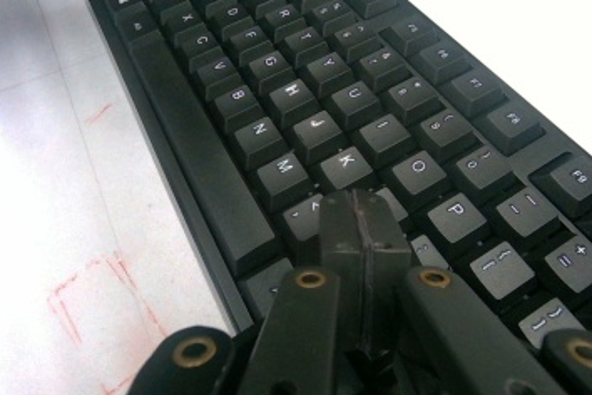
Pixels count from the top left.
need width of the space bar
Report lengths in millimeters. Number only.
16
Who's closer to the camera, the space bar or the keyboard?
space bar
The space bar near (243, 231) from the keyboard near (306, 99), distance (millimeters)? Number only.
55
